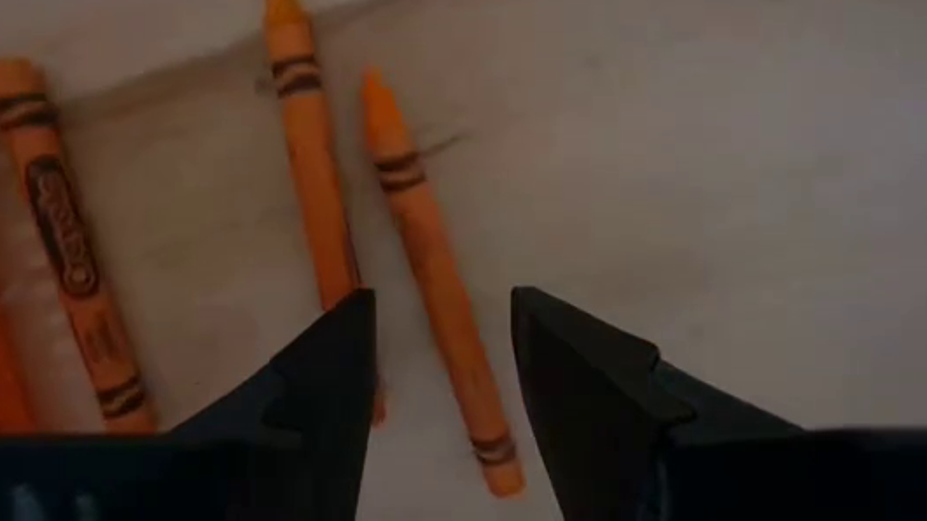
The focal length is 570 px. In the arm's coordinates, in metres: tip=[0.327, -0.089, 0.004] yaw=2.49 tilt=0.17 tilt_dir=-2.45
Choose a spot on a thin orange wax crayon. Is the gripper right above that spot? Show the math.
Thin orange wax crayon: at (431, 277)
Spot straight below the gripper: (449, 303)
Offset right in the picture ≈ -0.003 m
Offset up in the picture ≈ 0.005 m
Picture right, in the arm's axes = (cos(yaw), sin(yaw)) = (cos(2.49), sin(2.49)) = (-0.795, 0.606)
Picture up, in the arm's axes = (-sin(yaw), cos(yaw)) = (-0.606, -0.795)
Move = offset right · picture right + offset up · picture up = -0.003 · (-0.795, 0.606) + 0.005 · (-0.606, -0.795) = (-0.001, -0.006) m
Target = tip + move = (0.327, -0.089) + (-0.001, -0.006) = (0.326, -0.095) m
Length of the move = √((-0.001)² + (-0.006)²) = 0.006 m
Lined up (within 0.02 m)? 0.006 < 0.02, so yes
